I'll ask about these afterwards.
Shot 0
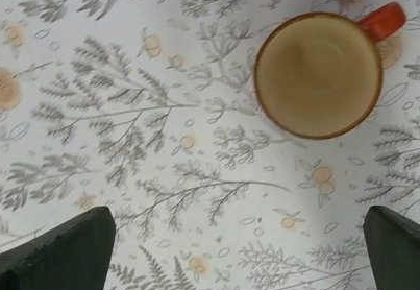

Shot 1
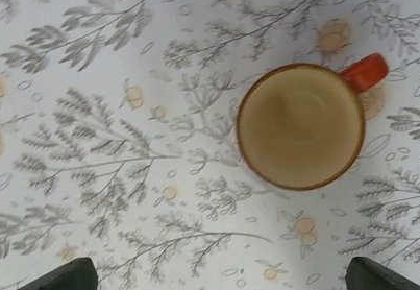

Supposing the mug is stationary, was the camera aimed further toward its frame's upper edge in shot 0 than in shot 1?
no
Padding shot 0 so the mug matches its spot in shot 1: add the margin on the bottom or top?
top
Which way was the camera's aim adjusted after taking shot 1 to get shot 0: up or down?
down
